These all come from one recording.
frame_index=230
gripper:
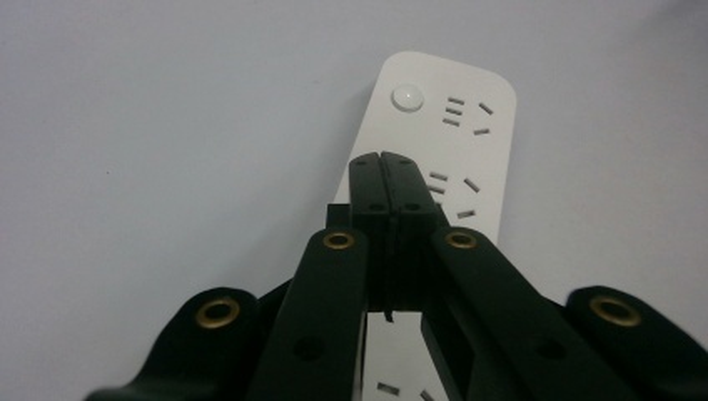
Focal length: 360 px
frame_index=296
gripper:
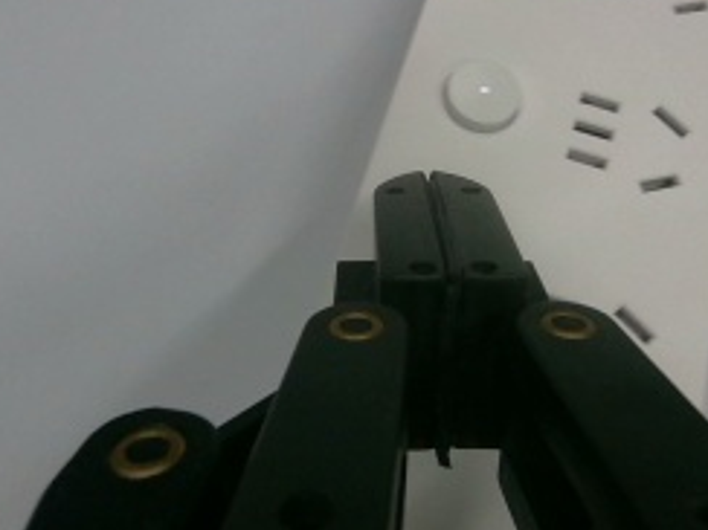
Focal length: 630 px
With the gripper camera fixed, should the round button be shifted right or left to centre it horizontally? left
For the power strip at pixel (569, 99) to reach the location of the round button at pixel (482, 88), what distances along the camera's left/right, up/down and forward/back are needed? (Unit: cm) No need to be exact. 2 left, then 0 up, then 0 back
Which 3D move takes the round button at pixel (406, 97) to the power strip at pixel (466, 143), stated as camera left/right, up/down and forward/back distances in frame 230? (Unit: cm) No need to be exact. 3 right, then 2 down, then 1 back
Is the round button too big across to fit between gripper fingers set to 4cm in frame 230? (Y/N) N
